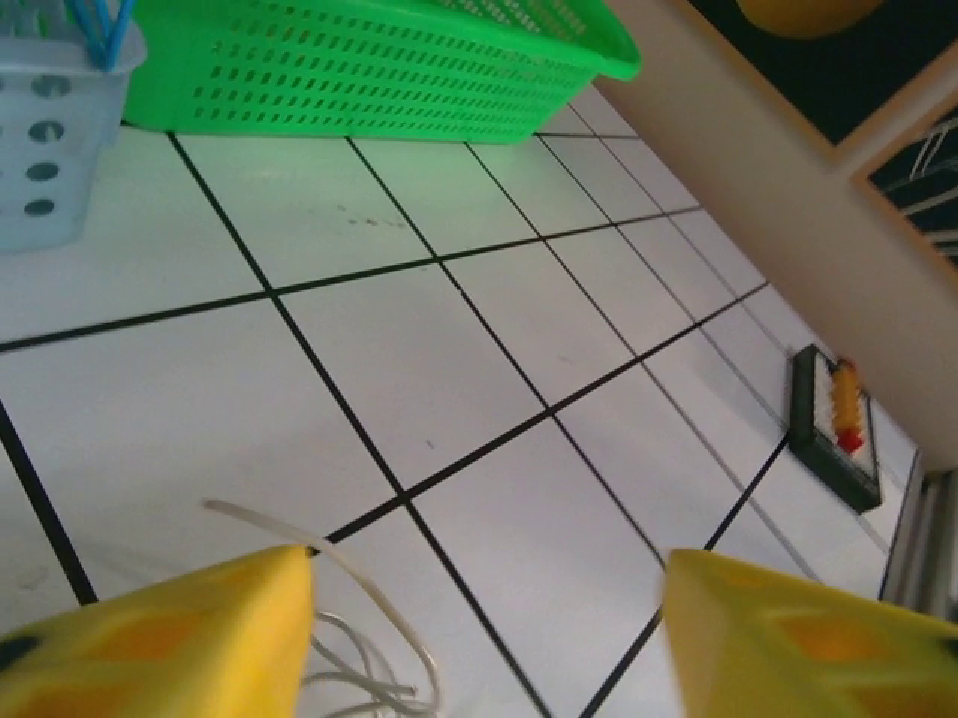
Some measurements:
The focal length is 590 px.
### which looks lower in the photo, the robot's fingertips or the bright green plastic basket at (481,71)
the robot's fingertips

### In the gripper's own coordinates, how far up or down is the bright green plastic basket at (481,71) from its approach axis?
7.2 cm up

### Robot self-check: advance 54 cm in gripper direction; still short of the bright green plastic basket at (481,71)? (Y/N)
N

